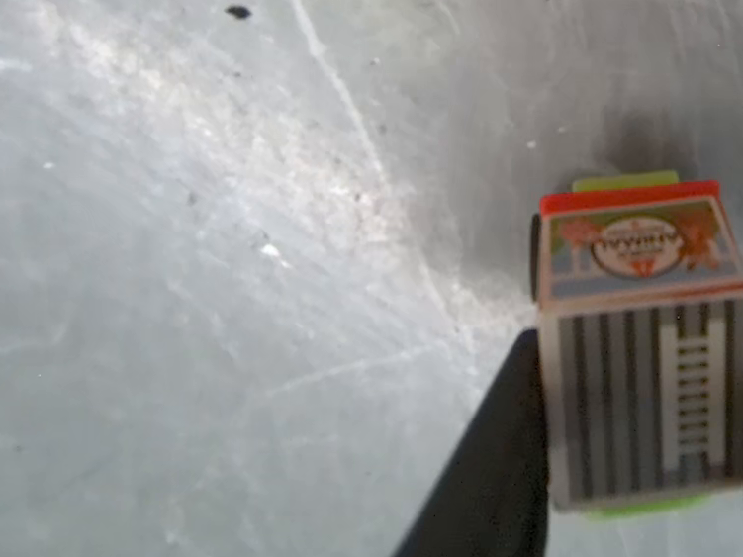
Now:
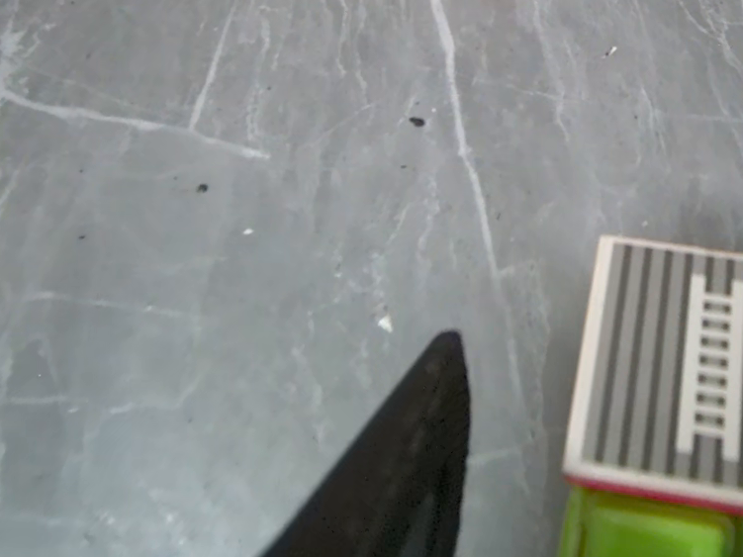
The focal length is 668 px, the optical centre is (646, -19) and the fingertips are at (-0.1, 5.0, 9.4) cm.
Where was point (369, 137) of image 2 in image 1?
[172, 35]
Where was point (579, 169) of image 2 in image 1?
[477, 69]
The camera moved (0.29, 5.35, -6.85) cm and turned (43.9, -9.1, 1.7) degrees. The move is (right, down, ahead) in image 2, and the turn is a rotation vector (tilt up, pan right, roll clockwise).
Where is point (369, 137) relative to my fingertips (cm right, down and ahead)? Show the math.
Same point in image 1: (172, 35)
Lens distortion: small
Corrected for the turn = (172, 35) rotated by (-43.9, 9.1, -1.7) degrees = (155, 702)
Shift in y = 702 - 137 = 565 px
Pixels from centre = 702 - (-19) = 721 px
Depth = (focal length * move down - pixels from centre * move ahead) / shift = (668 * 5.35 - 721 * (-6.85)) / 565 = (3573.8 - (-4938.85)) / 565 = 8512.65 / 565 = 15.1 cm
Right of the camera ~ -6.3 cm
Down from the camera ~ 3.3 cm
Offset = (right, down, depth) - fingertips = (-6.3, 3.3, 15.1) - (-0.1, 5.0, 9.4) = (-6.2, -1.7, 5.7) cm
Would closing now pinch that exact spot? no
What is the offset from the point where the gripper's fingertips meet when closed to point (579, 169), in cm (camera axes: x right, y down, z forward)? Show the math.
Same point in image 1: (477, 69)
Lens distortion: small
Corrected for the turn = (477, 69) rotated by (-43.9, 9.1, -1.7) degrees = (543, 806)
Shift in y = 806 - 169 = 637 px
Pixels from centre = 806 - (-19) = 825 px
Depth = (focal length * move down - pixels from centre * move ahead) / shift = (668 * 5.35 - 825 * (-6.85)) / 637 = (3573.8 - (-5651.25)) / 637 = 9225.05 / 637 = 14.5 cm
Right of the camera ~ -1.5 cm
Down from the camera ~ 3.8 cm
Offset = (right, down, depth) - fingertips = (-1.5, 3.8, 14.5) - (-0.1, 5.0, 9.4) = (-1.4, -1.2, 5.1) cm
Would closing now pinch that exact spot? no
